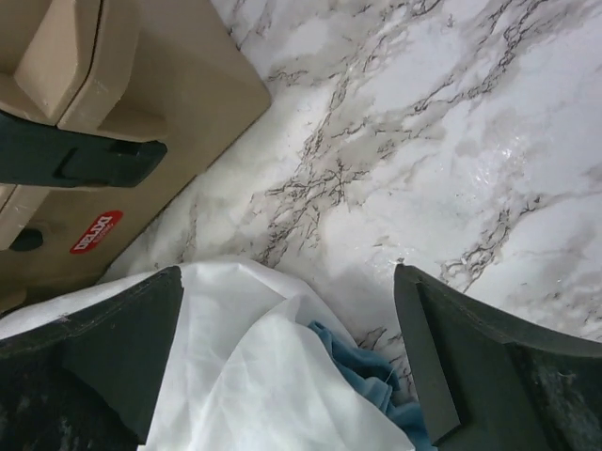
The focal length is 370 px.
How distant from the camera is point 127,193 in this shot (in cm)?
32.3

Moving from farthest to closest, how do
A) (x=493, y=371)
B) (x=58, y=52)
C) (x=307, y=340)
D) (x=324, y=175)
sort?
1. (x=324, y=175)
2. (x=307, y=340)
3. (x=58, y=52)
4. (x=493, y=371)

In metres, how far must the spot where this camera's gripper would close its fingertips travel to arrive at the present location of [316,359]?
0.095

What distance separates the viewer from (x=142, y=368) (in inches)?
4.38

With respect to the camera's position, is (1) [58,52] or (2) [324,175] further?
(2) [324,175]

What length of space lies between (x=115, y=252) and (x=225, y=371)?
268 millimetres

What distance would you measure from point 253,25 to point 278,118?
9.6 centimetres

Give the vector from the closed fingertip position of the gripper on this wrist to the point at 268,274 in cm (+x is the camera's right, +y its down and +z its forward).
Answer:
(-2.1, 1.6, 13.4)

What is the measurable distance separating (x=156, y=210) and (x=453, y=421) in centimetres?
36.4

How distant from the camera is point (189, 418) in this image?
229 millimetres

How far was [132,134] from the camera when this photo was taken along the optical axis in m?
0.225

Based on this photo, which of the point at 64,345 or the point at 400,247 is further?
the point at 400,247

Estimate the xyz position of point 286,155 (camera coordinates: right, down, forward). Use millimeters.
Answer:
(-16, -64, 326)

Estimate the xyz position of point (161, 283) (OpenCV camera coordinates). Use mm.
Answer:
(-49, 19, 127)

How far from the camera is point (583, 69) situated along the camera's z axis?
0.221 m

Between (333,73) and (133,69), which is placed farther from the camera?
(333,73)

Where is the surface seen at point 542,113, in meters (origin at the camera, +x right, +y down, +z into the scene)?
(0.151, -0.073, 0.232)

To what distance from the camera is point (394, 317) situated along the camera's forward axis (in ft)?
0.922

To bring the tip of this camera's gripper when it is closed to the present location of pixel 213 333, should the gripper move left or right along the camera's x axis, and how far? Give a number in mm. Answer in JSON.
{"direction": "left", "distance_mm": 56}

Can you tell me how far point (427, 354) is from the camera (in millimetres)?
112

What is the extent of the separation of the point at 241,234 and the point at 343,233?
0.348 feet

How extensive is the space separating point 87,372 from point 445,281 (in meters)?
0.233

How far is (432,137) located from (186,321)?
21.8cm

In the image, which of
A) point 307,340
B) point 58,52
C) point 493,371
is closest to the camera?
point 493,371

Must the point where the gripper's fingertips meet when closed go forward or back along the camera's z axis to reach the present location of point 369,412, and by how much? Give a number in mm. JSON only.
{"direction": "forward", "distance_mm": 56}

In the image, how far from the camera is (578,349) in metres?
0.064

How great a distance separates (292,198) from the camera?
32.4 centimetres
